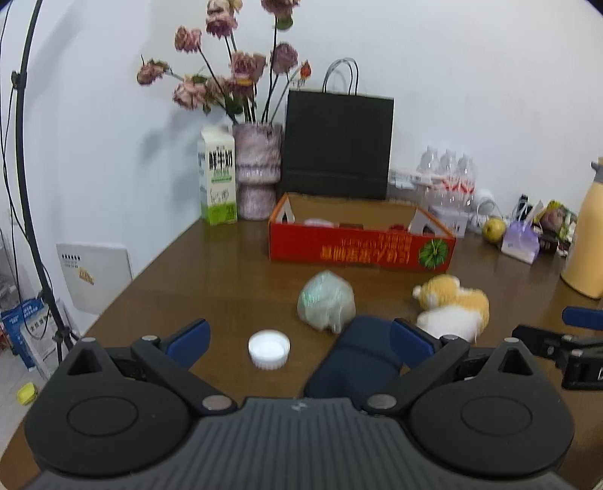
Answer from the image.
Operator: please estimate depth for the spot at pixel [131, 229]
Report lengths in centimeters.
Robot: 85.0 centimeters.
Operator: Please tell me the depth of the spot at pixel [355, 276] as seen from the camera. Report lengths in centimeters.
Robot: 45.5 centimeters.
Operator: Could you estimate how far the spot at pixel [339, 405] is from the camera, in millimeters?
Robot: 59 millimeters.
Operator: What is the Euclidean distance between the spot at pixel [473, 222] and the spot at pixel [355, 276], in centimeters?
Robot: 54.7 centimeters.
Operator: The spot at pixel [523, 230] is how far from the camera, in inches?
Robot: 21.5 inches.
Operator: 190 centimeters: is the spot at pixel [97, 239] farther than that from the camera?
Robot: No.
